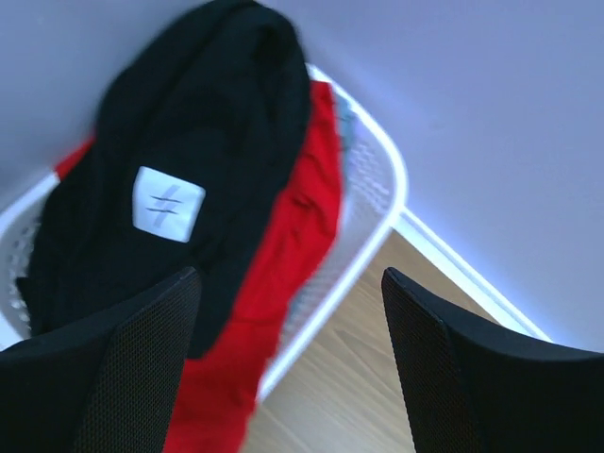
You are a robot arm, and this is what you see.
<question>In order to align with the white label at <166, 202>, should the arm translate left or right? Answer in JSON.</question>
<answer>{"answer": "left"}</answer>
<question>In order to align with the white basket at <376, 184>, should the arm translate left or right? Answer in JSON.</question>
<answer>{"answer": "right"}</answer>
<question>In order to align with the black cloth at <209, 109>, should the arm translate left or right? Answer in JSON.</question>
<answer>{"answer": "left"}</answer>
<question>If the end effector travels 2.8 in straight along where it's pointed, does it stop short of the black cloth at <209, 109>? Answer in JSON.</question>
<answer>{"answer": true}</answer>
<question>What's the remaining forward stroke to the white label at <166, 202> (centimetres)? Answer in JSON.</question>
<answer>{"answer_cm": 11.5}</answer>
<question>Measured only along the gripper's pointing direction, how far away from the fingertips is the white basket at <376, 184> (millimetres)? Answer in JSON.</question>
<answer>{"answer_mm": 203}</answer>
